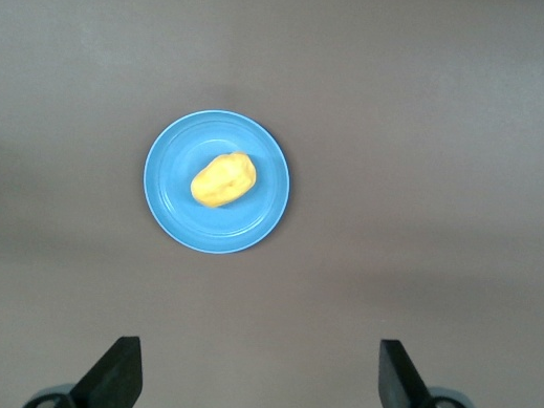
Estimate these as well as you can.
**Can I get the width of the potato?**
Around 60 mm

**How far away from the viewer does the potato sit?**
Around 522 mm

**Roughly how long would you say the potato is?**
Around 86 mm

